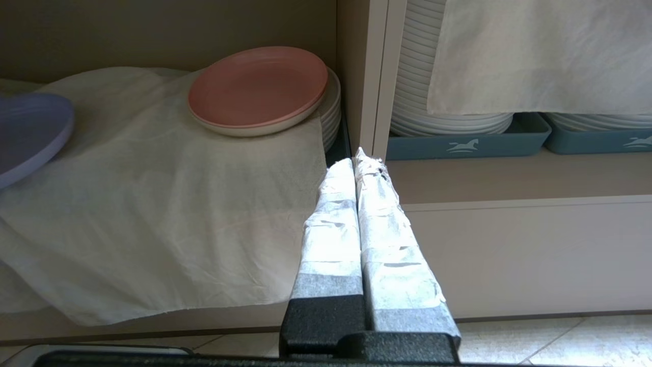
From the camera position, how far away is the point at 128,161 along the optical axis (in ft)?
1.292

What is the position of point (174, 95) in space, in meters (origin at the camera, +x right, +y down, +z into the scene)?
(-0.222, -0.126, 0.458)

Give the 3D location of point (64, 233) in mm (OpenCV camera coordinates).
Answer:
(-340, 63, 409)

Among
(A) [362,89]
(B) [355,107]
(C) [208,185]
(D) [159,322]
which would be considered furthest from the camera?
(D) [159,322]

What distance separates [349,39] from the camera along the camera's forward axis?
1.242 ft

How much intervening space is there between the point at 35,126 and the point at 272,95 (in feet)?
1.034

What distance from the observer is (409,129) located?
446mm

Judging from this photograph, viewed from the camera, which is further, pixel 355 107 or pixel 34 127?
pixel 34 127

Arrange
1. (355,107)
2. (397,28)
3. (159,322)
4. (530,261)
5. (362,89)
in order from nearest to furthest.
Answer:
(397,28) < (362,89) < (355,107) < (530,261) < (159,322)

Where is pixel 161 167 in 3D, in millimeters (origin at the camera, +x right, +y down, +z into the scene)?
(-206, -20, 392)

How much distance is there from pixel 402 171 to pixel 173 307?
1.295 feet

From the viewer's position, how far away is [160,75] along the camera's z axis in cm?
51.0

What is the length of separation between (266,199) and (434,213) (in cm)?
21.2

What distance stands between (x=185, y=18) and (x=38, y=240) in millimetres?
400

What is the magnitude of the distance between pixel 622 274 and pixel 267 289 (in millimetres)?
605

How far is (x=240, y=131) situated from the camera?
379 millimetres

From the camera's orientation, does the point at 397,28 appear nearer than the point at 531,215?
Yes

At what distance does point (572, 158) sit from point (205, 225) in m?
0.515

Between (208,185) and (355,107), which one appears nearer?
(355,107)

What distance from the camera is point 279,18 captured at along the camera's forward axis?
556 millimetres

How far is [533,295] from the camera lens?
1.949 feet

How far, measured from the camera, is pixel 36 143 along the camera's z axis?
39.4 centimetres

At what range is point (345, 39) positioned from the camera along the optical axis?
428 mm
